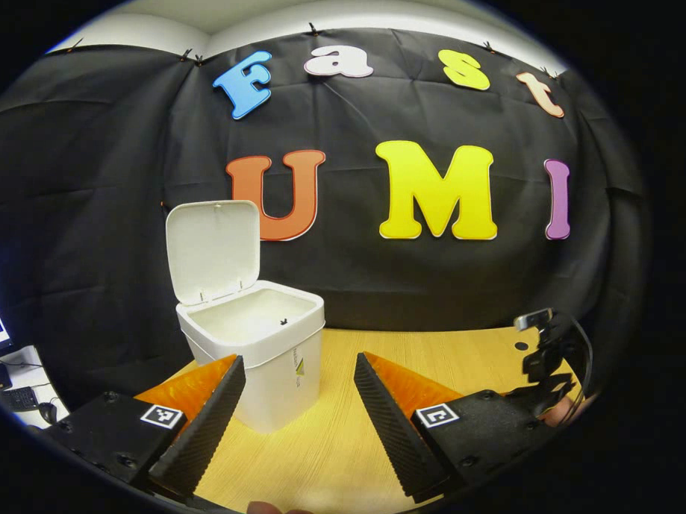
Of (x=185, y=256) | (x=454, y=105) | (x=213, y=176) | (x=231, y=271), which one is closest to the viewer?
(x=185, y=256)

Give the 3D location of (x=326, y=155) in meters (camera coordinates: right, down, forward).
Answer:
(-0.039, -0.335, 0.638)

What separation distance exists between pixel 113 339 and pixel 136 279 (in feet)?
0.874

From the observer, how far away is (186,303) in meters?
0.337

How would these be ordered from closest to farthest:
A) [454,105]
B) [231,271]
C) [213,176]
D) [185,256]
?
[185,256] < [231,271] < [454,105] < [213,176]

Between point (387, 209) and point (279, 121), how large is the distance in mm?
464

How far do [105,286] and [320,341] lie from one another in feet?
2.363

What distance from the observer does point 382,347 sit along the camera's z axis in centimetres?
66.5

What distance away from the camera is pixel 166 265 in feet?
2.233

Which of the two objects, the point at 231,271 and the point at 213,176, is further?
the point at 213,176

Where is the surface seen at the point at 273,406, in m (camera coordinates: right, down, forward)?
(-0.105, 0.285, 0.315)

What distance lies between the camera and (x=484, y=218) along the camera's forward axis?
601mm

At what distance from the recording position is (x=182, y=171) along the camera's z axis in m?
0.651

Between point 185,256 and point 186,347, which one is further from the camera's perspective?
point 186,347

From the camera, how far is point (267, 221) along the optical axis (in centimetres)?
69.1

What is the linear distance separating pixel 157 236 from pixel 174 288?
52.0 centimetres

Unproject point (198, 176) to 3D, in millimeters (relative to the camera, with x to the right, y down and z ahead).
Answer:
(-483, -321, 664)

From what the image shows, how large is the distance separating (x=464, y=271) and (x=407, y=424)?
2.170 feet

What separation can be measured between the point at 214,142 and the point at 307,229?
49.4cm

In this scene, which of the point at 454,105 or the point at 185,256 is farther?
the point at 454,105

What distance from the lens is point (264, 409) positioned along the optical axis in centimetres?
30.2

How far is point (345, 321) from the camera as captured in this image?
74.9 centimetres

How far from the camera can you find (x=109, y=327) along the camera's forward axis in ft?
1.537
